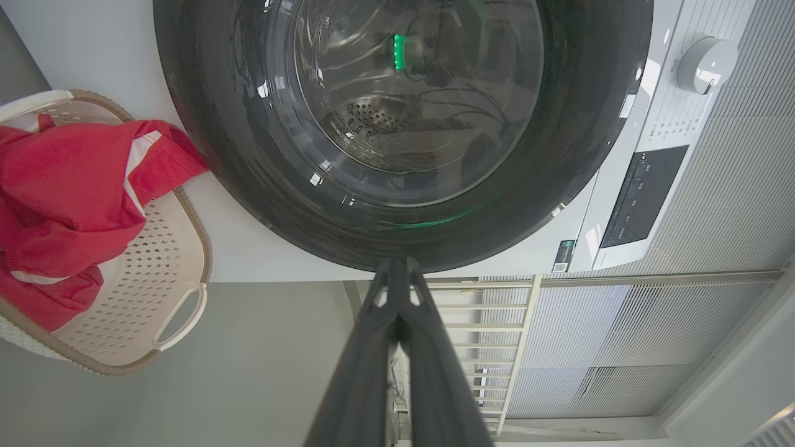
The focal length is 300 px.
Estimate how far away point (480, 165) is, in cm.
37.3
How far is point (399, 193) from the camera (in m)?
0.406
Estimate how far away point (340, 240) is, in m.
0.409
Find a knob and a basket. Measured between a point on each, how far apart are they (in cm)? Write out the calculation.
Knob: pixel (708, 63), depth ≈ 29.0 cm
Basket: pixel (109, 340), depth ≈ 35.6 cm
Difference across the image ≈ 74.5 cm
Depth difference = 35.6 − 29.0 = 6.6 cm
Straight-line distance = √(difference across the image² + depth difference²) = √(74.5² + 6.6²) = 74.8 cm
